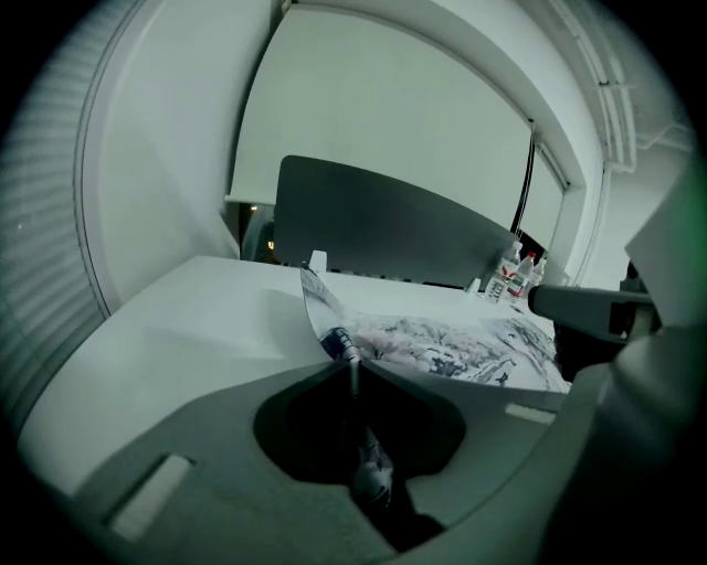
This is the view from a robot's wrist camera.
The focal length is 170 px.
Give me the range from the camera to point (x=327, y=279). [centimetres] About 38.7cm.
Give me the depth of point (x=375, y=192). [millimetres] About 339mm.
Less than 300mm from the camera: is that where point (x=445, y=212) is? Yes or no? No.
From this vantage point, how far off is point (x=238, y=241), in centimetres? About 66.5cm.
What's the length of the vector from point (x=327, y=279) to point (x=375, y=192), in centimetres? About 22.5cm.
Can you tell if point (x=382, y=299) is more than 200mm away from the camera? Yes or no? Yes.
